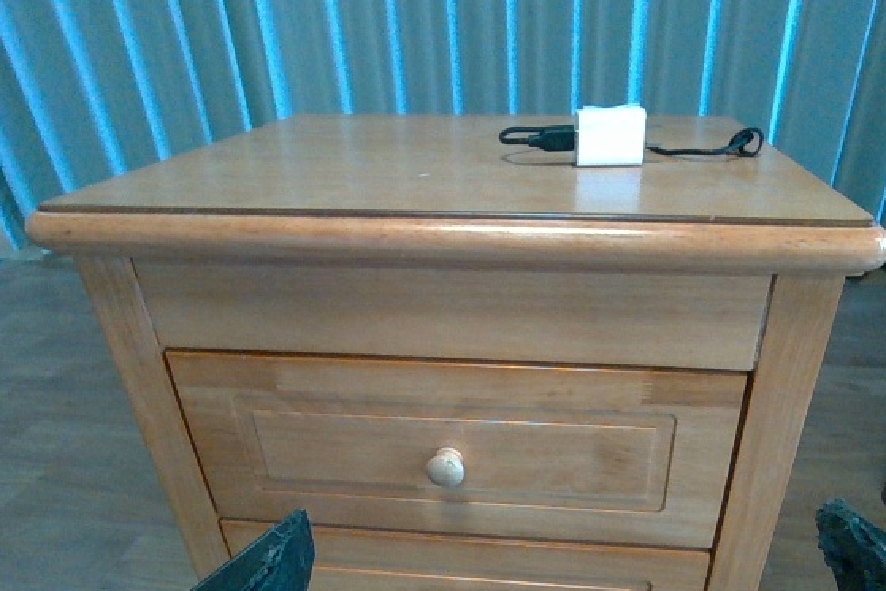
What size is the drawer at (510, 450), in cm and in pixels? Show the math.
Physical size ~ 37.1 cm
Edges: (191, 436), (728, 461)
Size in the image = sqrt((728 - 191)**2 + (461 - 436)**2) = 538 px
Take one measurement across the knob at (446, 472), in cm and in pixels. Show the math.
Physical size ~ 2.7 cm
Edges: (446, 447), (446, 487)
Size in the image = 487 - 447 = 40 px
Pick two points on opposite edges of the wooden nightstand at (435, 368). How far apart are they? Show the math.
Physical size ~ 45.7 cm
Edges: (84, 280), (793, 458)
Size in the image = sqrt((793 - 84)**2 + (458 - 280)**2) = 731 px
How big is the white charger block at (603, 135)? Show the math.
Physical size ~ 4.6 cm
Edges: (577, 135), (644, 135)
Size in the image = 644 - 577 = 67 px
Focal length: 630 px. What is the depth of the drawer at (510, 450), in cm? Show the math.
Distance from the camera = focal length * physical size / size in the image = 630 * 37.1 / 538 = 43.4 cm
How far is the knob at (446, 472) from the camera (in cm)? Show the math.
Distance from the camera = focal length * physical size / size in the image = 630 * 2.7 / 40 = 42.5 cm
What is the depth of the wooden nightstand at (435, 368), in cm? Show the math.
Distance from the camera = focal length * physical size / size in the image = 630 * 45.7 / 731 = 39.4 cm
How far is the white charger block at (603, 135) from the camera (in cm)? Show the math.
Distance from the camera = focal length * physical size / size in the image = 630 * 4.6 / 67 = 43.3 cm
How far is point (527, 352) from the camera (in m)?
0.380
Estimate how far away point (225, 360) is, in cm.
41.0
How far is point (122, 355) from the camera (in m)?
0.413
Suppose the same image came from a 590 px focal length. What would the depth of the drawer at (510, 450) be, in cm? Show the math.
Distance from the camera = focal length * physical size / size in the image = 590 * 37.1 / 538 = 40.7 cm
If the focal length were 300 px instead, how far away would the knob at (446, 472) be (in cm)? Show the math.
Distance from the camera = focal length * physical size / size in the image = 300 * 2.7 / 40 = 20.2 cm
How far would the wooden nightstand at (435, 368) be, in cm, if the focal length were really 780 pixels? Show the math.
Distance from the camera = focal length * physical size / size in the image = 780 * 45.7 / 731 = 48.8 cm
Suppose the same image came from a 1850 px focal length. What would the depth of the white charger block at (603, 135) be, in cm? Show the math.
Distance from the camera = focal length * physical size / size in the image = 1850 * 4.6 / 67 = 127.0 cm
